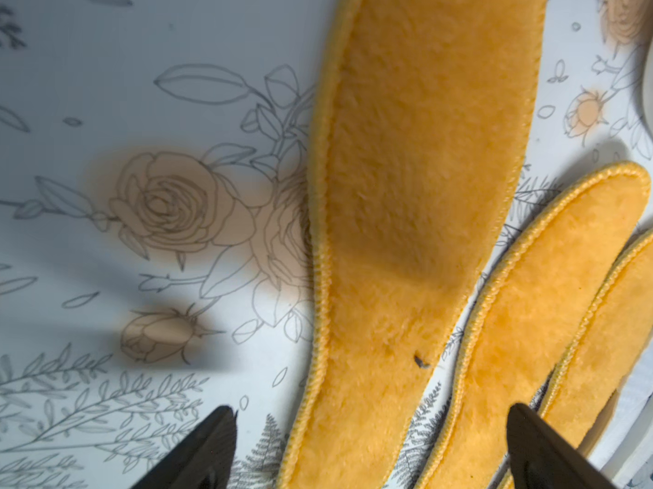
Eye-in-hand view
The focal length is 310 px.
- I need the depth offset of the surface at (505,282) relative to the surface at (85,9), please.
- 0.059 m.
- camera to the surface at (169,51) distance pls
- 0.078 m.
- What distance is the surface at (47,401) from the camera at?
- 0.102 m.
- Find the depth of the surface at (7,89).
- 0.075 m.
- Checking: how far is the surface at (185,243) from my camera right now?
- 0.095 m.
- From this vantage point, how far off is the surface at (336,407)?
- 0.118 m.
